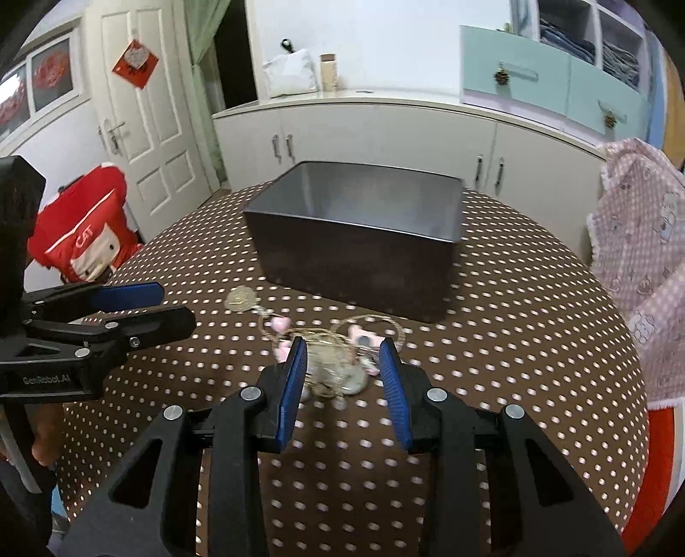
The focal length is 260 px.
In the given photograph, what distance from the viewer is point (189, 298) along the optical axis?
7.98 inches

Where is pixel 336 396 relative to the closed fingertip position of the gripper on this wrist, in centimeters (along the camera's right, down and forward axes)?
(-0.4, 2.8, 1.1)

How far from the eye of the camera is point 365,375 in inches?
5.54

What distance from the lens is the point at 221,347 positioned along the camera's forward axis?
168 millimetres

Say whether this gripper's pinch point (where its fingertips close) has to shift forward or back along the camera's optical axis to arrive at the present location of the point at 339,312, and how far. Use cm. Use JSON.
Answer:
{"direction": "forward", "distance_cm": 5.4}

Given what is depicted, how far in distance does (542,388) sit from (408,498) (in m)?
0.107

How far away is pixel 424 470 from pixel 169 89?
7.427 ft

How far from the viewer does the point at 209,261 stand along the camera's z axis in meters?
0.238

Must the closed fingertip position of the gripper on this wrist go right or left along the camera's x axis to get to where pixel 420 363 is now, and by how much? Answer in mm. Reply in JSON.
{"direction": "right", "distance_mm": 46}

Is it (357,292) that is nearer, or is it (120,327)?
(120,327)

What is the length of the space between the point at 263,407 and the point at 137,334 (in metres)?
0.074

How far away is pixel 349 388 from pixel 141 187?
1895mm

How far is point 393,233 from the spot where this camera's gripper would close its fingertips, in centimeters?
6.6

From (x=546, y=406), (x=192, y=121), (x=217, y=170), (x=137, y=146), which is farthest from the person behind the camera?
(x=217, y=170)

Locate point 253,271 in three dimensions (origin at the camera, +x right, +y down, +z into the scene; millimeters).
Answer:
(-76, -8, 221)

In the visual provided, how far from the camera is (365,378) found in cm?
14.0

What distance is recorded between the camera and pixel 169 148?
4.775ft

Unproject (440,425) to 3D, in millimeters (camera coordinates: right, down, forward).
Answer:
(28, 41, 64)

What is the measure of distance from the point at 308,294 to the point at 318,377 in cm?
7.3

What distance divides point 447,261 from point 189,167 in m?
2.188

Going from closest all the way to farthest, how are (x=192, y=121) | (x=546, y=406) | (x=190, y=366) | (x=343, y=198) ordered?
1. (x=546, y=406)
2. (x=190, y=366)
3. (x=343, y=198)
4. (x=192, y=121)

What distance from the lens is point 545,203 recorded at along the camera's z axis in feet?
2.087

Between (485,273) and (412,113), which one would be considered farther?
(412,113)

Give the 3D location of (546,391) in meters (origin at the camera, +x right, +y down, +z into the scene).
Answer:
(0.131, 0.071, 0.121)

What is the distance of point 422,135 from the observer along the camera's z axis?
0.700 metres

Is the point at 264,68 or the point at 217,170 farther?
the point at 217,170

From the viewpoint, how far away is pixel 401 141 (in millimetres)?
742
